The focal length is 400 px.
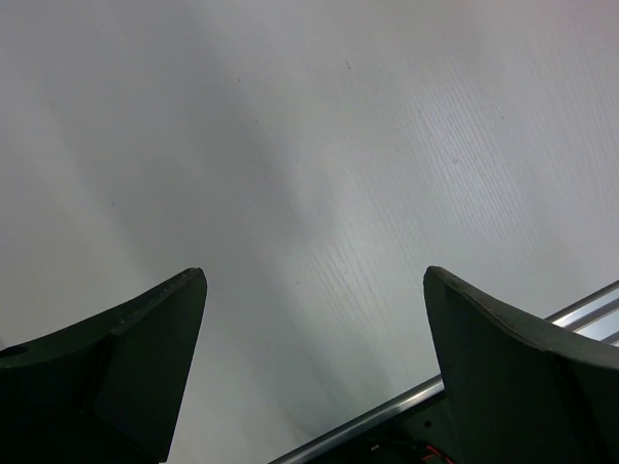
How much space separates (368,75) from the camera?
12.23 inches

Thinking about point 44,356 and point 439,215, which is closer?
point 44,356

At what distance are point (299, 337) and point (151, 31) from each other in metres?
0.27

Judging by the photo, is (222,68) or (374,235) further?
(374,235)

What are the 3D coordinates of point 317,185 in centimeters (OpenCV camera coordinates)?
(0.6, -3.7, 32.1)

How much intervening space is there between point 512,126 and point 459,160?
0.05m

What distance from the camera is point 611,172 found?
0.34 m

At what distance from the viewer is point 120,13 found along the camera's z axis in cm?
29.0

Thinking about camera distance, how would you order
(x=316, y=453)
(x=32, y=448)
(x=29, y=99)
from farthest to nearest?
(x=316, y=453) > (x=29, y=99) > (x=32, y=448)

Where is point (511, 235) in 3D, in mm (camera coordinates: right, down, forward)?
(173, 3, 340)

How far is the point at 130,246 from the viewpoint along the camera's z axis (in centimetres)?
31.6

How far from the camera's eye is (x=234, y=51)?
0.984 feet

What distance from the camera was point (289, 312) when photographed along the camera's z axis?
1.099 ft

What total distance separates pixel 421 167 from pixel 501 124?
0.247 ft

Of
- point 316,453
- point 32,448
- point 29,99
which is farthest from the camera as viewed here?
point 316,453

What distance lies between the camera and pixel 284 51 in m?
0.30

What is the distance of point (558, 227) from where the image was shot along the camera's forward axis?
1.124ft

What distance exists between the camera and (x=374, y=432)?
0.36 meters

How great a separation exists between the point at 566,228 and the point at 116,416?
372 mm

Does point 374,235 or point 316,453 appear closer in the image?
point 374,235

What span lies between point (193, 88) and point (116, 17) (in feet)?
0.24

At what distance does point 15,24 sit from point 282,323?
11.80 inches

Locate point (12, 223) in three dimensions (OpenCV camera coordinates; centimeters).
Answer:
(-22.9, -0.6, 30.6)
